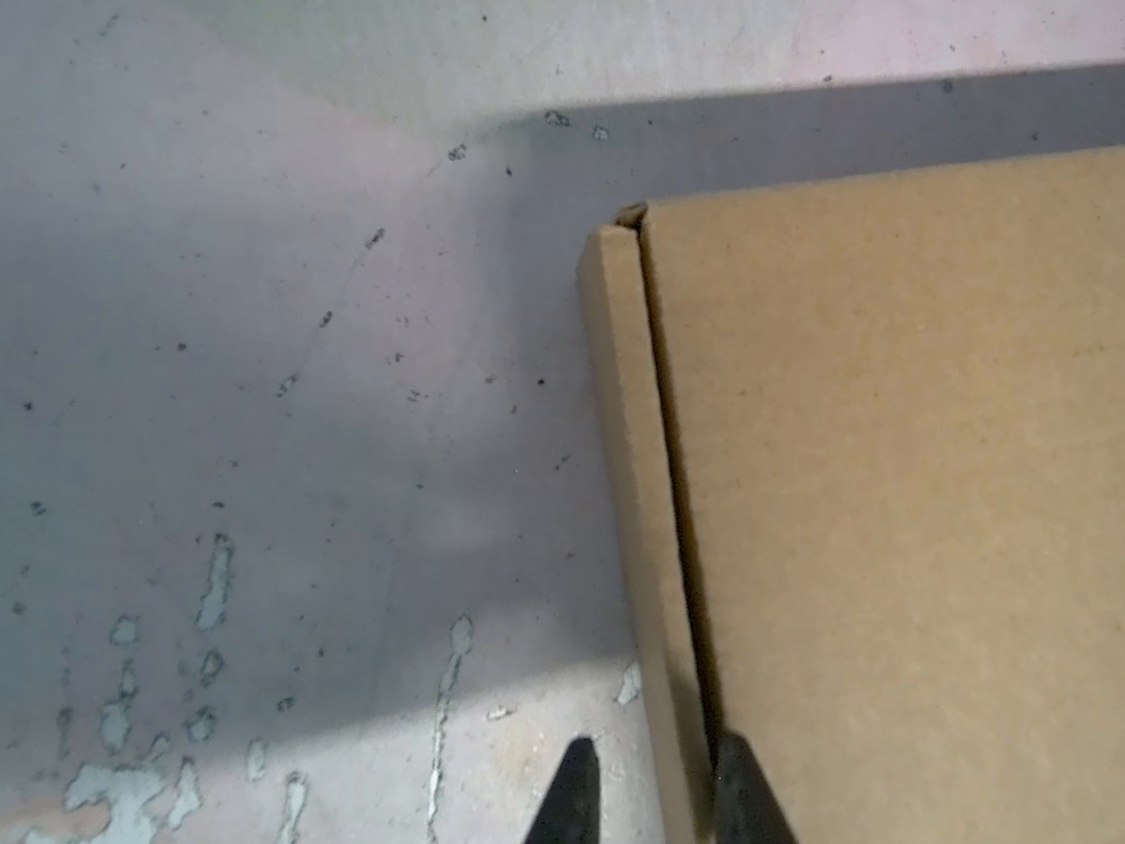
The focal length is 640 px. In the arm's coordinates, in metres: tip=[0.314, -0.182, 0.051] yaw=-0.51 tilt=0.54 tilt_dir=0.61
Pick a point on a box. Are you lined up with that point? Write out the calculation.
Box: at (1087, 452)
Where the gripper would land: (592, 655)
Error right in the image ≈ 0.083 m
Error up in the image ≈ 0.041 m
Image right, in the arm's axes = (cos(yaw), sin(yaw)) = (cos(-0.51), sin(-0.51)) = (0.873, -0.488)
Image up, in the arm's axes = (-sin(yaw), cos(yaw)) = (0.488, 0.873)
Move = error right × image right + error up × image up = 0.083 × (0.873, -0.488) + 0.041 × (0.488, 0.873) = (0.092, -0.005) m
Goal = tip + move = (0.314, -0.182) + (0.092, -0.005) = (0.406, -0.187) m
Distance to move = √(0.092² + (-0.005)²) = 0.092 m
Lined up (within 0.02 m)? 0.092 ≥ 0.02, so no
